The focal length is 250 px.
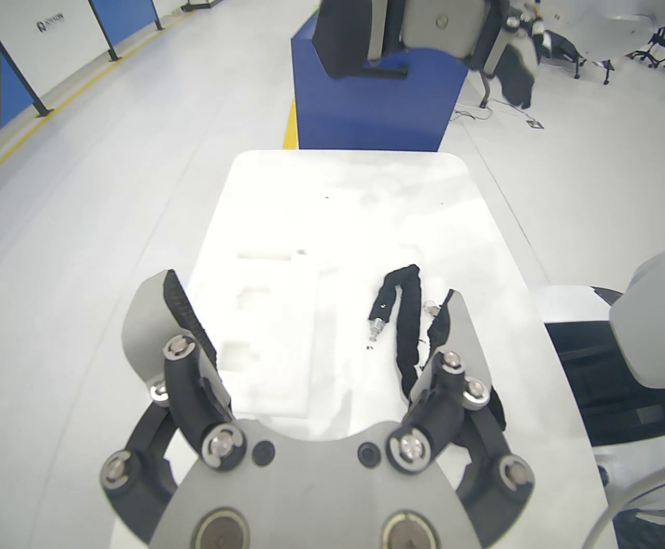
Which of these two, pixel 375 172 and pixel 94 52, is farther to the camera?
pixel 94 52

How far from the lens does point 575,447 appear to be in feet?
0.946

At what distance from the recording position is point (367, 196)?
560 mm

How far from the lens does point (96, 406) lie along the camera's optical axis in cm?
86.3

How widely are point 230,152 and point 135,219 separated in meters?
0.763

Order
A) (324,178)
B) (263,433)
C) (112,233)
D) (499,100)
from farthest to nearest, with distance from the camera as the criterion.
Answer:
1. (499,100)
2. (112,233)
3. (324,178)
4. (263,433)

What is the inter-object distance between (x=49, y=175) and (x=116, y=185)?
63.3cm

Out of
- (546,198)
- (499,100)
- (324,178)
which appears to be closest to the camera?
(324,178)

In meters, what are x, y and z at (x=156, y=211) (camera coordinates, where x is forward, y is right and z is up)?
(1.389, -0.923, 0.385)

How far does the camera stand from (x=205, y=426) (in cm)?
6.5

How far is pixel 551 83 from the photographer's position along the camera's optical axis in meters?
2.447

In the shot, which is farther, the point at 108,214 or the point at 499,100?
the point at 499,100

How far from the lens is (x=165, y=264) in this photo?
3.915ft

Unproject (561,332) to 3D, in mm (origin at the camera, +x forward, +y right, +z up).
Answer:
(643, 668, -149)

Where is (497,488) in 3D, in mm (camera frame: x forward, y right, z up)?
(57, 44, -52)

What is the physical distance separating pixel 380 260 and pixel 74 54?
13.611ft

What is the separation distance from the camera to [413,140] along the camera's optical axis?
26.31 inches

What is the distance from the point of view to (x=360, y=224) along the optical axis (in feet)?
1.682

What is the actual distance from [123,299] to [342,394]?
3.899ft

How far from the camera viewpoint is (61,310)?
1060mm

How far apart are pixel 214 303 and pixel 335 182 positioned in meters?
0.395

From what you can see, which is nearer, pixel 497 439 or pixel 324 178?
pixel 497 439

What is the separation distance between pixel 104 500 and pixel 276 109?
2.501 m
